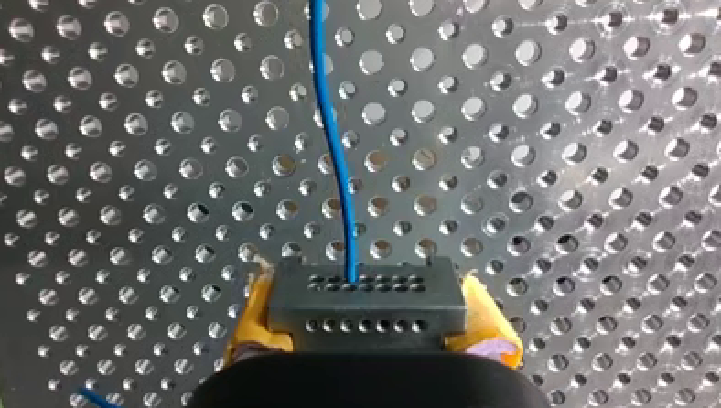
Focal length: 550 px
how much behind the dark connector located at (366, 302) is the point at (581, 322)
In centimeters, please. About 13.6 cm.
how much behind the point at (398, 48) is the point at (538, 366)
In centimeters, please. About 4.2 cm.
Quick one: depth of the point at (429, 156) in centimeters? About 23.1 cm.
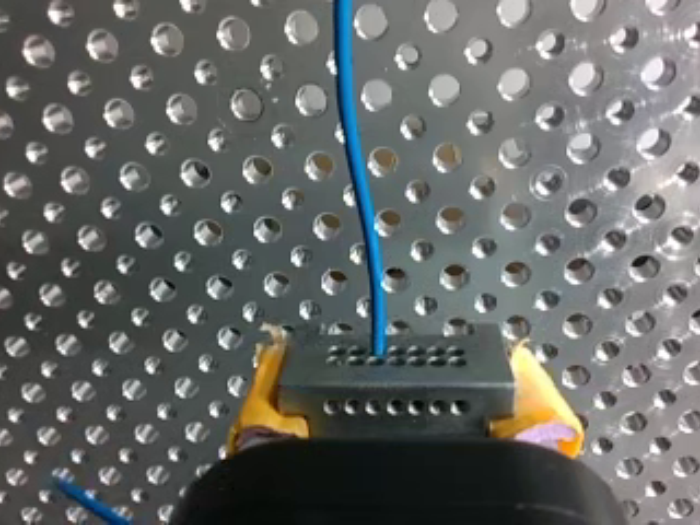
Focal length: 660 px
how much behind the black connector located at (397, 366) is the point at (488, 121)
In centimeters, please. About 8.1 cm.
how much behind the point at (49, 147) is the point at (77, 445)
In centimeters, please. About 4.7 cm.
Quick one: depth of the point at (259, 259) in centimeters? About 22.2 cm.
